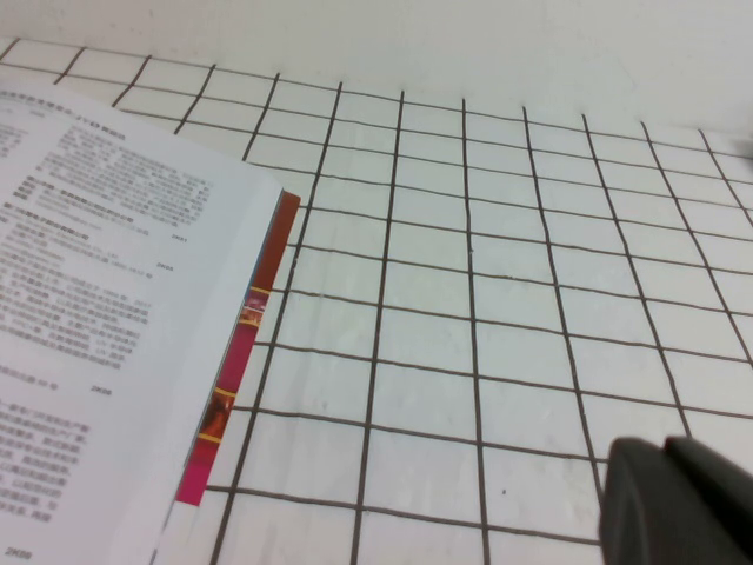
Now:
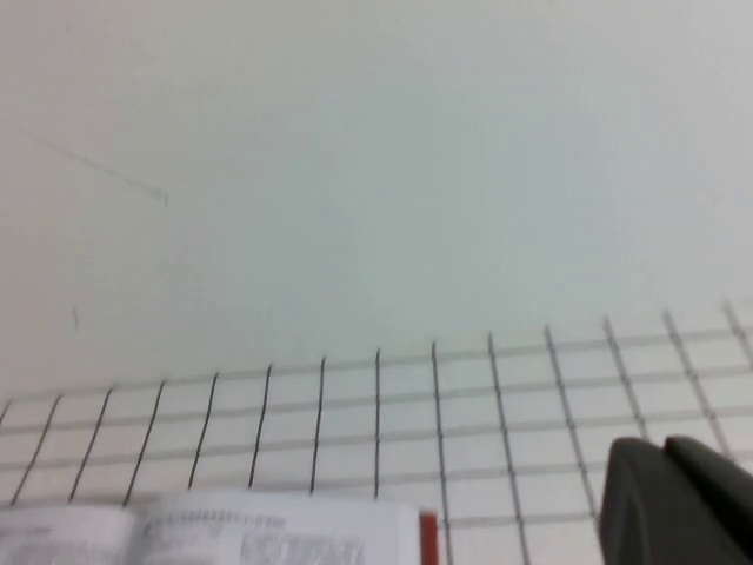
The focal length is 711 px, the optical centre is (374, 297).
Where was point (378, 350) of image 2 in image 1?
[278, 72]
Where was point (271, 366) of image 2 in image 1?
[152, 55]
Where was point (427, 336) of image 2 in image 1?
[336, 75]
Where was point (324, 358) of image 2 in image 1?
[215, 64]
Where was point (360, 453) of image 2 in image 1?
[232, 137]
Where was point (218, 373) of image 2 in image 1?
[87, 47]
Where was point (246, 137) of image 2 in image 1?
out of view
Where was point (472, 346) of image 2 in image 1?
[380, 96]
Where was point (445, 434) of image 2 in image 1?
[332, 145]
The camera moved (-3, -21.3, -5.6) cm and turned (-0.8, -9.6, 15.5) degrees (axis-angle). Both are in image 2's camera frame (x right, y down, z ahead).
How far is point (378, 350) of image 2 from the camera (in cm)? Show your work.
In image 1: (278, 72)
Lens distortion: small
Without the rotation = (278, 72) rotated by (0.8, 9.6, -15.5) degrees = (339, 82)
Shift in y = 82 - 350 = -268 px
Pixels from centre = 82 - 297 = -215 px
Depth = (focal length · move down - pixels from centre · move ahead) / shift = (711 · (-21.3) - (-215) · (-5.6)) / (-268) = (-15144.3 - 1204) / (-268) = -16348.3 / (-268) = 61.0 cm
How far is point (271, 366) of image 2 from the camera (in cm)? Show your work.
In image 1: (152, 55)
Lens distortion: small
Without the rotation = (152, 55) rotated by (0.8, 9.6, -15.5) degrees = (221, 105)
Shift in y = 105 - 366 = -261 px
Pixels from centre = 105 - 297 = -192 px
Depth = (focal length · move down - pixels from centre · move ahead) / shift = (711 · (-21.3) - (-192) · (-5.6)) / (-261) = (-15144.3 - 1075.2) / (-261) = -16219.5 / (-261) = 62.1 cm
